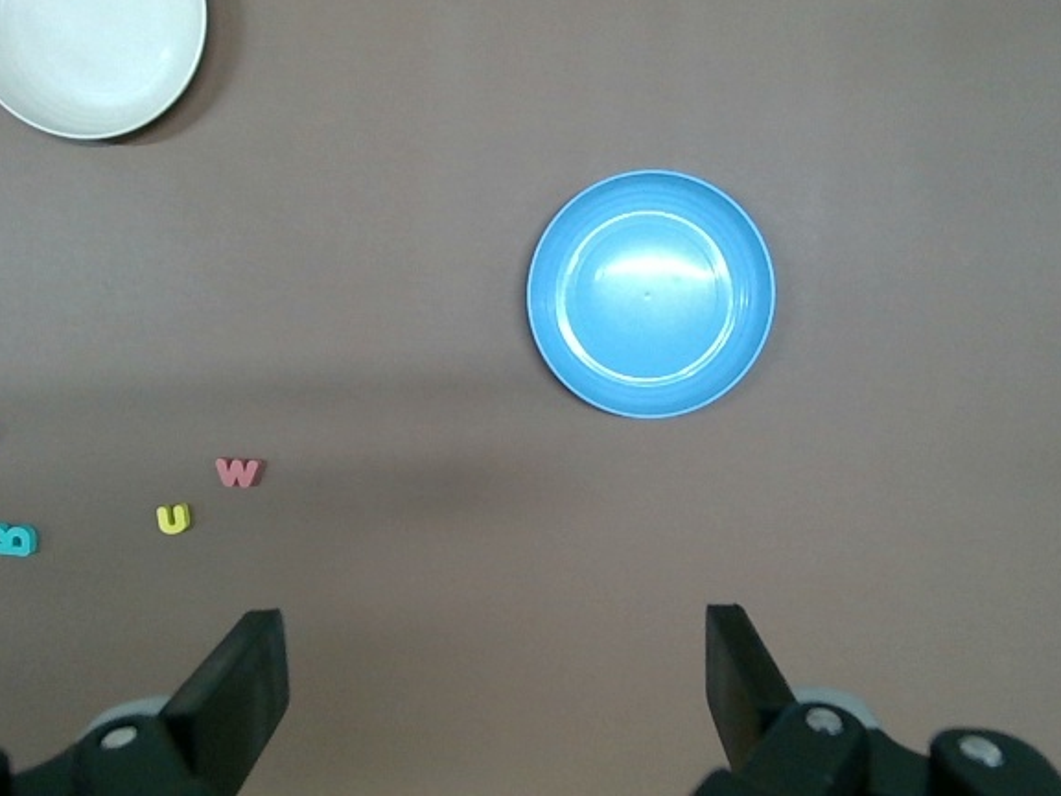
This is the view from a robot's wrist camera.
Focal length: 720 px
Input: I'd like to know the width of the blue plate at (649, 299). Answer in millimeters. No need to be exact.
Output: 199 millimeters.
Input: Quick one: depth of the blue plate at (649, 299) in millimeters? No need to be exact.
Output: 585 millimeters.
